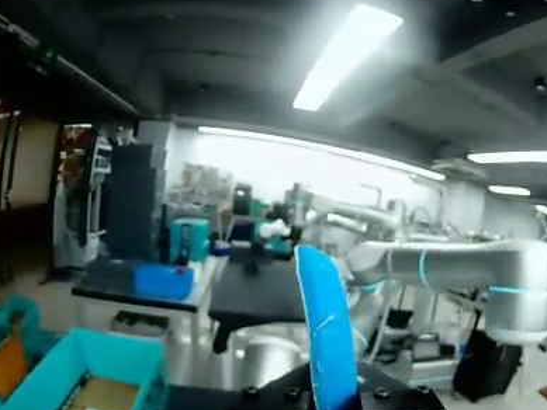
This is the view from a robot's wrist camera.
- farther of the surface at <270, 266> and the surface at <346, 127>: surface at <346, 127>
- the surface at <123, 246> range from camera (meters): 1.7
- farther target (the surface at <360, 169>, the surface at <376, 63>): surface at <360, 169>
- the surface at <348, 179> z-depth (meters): 6.4
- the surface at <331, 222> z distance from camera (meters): 2.2
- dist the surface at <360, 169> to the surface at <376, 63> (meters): 3.3
